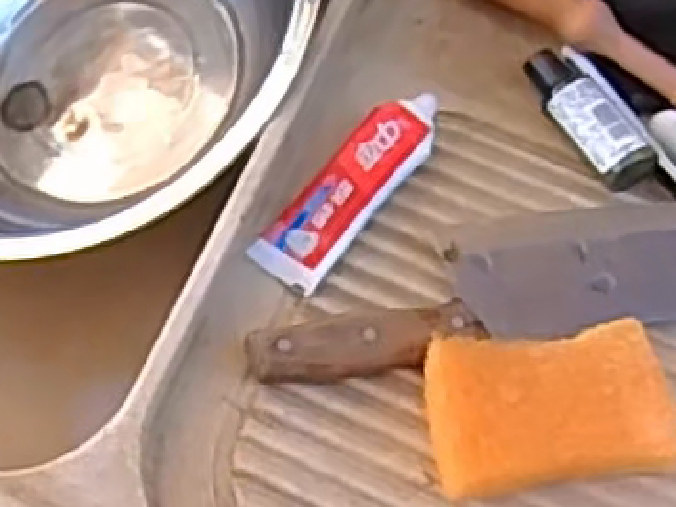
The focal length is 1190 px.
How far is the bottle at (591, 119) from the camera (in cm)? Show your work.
Edge pixels: (536, 52), (643, 181)
Physical size: about 9.8 cm
Size in pixels = sqrt((643 - 536)^2 + (181 - 52)^2) = 168 px
Distance from the camera = focal length * physical size / size in pixels = 1190 * 9.8 / 168 = 69.4 cm
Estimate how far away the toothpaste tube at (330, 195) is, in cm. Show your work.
Edge pixels: (434, 97), (273, 278)
Physical size: about 13.6 cm
Size in pixels = sqrt((434 - 273)^2 + (278 - 97)^2) = 242 px
Distance from the camera = focal length * physical size / size in pixels = 1190 * 13.6 / 242 = 66.9 cm
